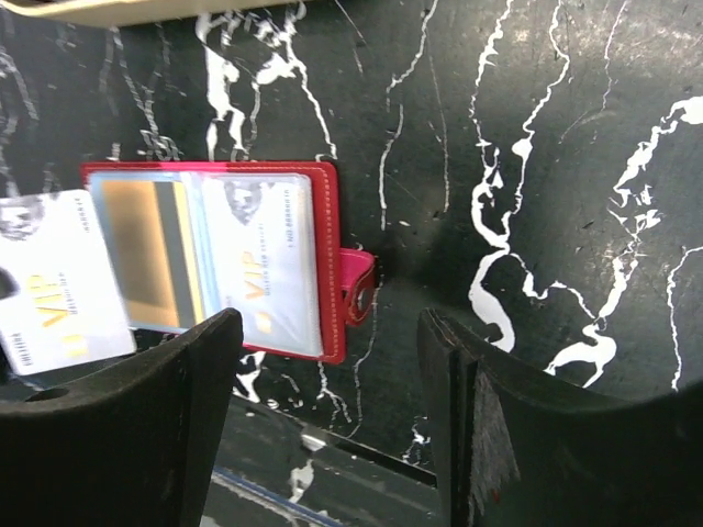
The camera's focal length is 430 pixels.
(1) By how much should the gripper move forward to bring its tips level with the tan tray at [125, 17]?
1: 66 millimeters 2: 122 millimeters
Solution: 2: 122 millimeters
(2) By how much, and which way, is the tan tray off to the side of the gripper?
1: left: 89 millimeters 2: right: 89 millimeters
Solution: 1: left: 89 millimeters
